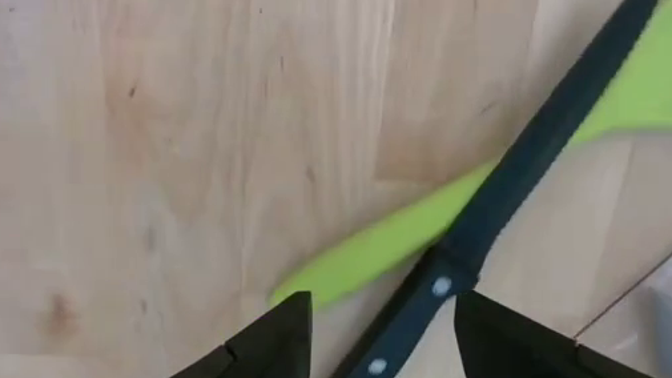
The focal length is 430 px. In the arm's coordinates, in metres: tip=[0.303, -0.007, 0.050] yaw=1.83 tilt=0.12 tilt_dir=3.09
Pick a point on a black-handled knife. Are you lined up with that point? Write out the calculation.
Black-handled knife: pixel (406, 330)
Spot straight below the gripper: (366, 258)
Offset right in the image ≈ 0.014 m
Offset up in the image ≈ -0.026 m
Image right, in the arm's axes = (cos(yaw), sin(yaw)) = (cos(1.83), sin(1.83)) = (-0.256, 0.967)
Image up, in the arm's axes = (-sin(yaw), cos(yaw)) = (-0.967, -0.256)
Move = offset right · image right + offset up · image up = 0.014 · (-0.256, 0.967) + (-0.026) · (-0.967, -0.256) = (0.022, 0.020) m
New position = tip + move = (0.303, -0.007) + (0.022, 0.020) = (0.325, 0.013) m
Length of the move = √(0.022² + 0.020²) = 0.030 m
Lined up (within 0.02 m)? 0.030 ≥ 0.02, so no
